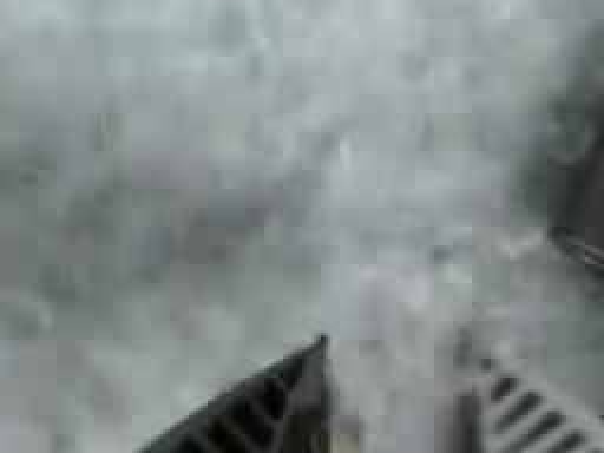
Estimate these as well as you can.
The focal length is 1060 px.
the spot at (515, 263) z-depth (centimetres) ... 16.7
the spot at (211, 213) z-depth (centimetres) ... 16.9
the spot at (291, 310) z-depth (centimetres) ... 16.8
the spot at (248, 246) z-depth (centimetres) ... 16.8
the spot at (90, 331) z-depth (centimetres) ... 16.8
the spot at (432, 135) z-depth (centimetres) ... 16.9
viewer distance to the spot at (97, 171) (centimetres) ... 17.0
3D distance between the spot at (291, 310) and the spot at (515, 263) (centimetres) ... 3.6
